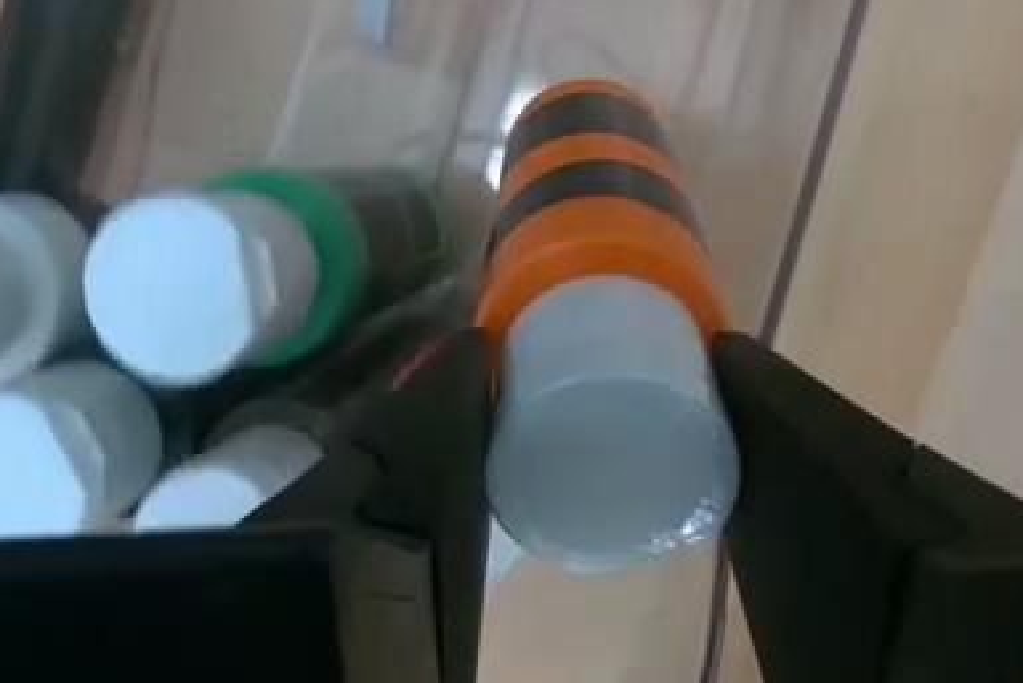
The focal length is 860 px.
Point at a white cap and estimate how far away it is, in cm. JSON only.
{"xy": [203, 259], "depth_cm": 11.7}
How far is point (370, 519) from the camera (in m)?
0.06
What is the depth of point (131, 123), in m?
0.23
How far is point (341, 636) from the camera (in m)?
0.04
